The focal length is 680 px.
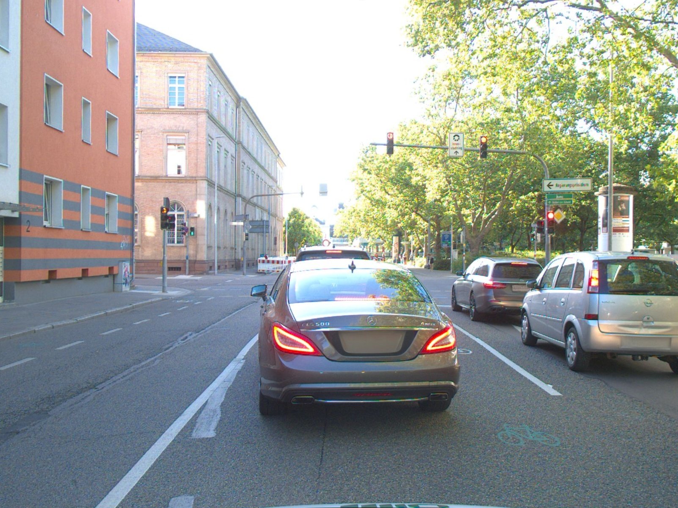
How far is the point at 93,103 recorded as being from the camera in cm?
2303

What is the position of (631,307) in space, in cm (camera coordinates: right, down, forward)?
(381, 66, 882)

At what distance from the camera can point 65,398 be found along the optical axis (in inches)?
298

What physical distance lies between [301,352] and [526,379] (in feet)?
13.0

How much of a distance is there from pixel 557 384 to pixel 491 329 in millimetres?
5967

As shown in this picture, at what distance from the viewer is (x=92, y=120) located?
23.0 meters

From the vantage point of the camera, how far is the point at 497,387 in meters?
7.86

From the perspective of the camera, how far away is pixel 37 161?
18933 mm

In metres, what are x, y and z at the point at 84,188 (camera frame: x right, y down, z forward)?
(-8.36, -2.04, 22.70)

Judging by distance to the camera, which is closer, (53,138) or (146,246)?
(53,138)

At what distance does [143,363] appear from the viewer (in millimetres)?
9761

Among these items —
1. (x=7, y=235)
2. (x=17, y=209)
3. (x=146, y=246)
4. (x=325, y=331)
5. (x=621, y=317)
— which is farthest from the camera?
(x=146, y=246)

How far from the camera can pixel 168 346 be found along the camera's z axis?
1158cm

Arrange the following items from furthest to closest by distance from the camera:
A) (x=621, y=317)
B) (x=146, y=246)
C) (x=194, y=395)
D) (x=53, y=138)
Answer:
(x=146, y=246)
(x=53, y=138)
(x=621, y=317)
(x=194, y=395)

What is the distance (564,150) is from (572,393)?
138 feet

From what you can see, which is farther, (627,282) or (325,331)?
(627,282)

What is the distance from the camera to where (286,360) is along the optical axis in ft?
18.5

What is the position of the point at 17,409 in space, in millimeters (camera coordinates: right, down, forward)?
(-3278, 1506, 7078)

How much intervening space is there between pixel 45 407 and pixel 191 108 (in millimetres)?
39185

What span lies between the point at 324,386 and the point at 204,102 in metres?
41.1

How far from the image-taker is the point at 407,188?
216 feet

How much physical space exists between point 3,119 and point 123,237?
913cm

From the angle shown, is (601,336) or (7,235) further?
(7,235)
